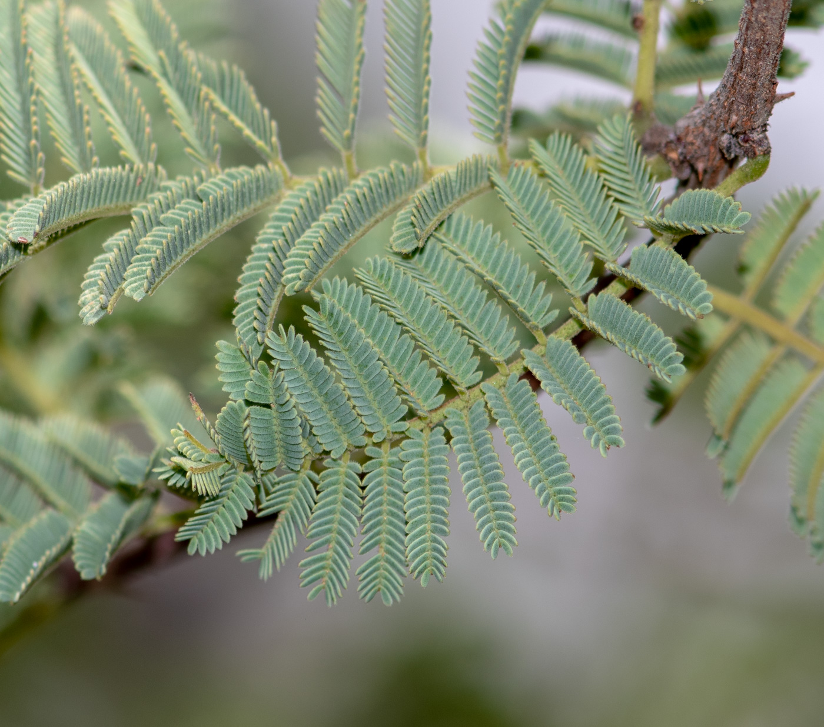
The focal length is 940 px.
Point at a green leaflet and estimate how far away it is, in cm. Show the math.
Position in the image: (275, 253)
Edges: (239, 337), (321, 169)
Apparent size = sqrt((321 - 239)**2 + (337 - 169)**2) = 187 px
Real size ~ 2.4 cm
Distance = focal length * real size / apparent size = 940 * 2.4 / 187 = 12.1 cm
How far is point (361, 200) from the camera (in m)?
0.126
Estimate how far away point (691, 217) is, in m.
0.117
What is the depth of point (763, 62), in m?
0.117
